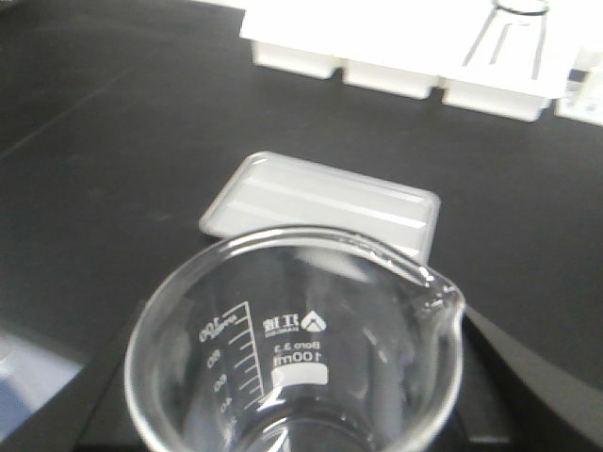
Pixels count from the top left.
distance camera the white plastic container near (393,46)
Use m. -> 0.789
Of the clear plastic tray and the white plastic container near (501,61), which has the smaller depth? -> clear plastic tray
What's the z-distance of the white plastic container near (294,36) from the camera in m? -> 0.718
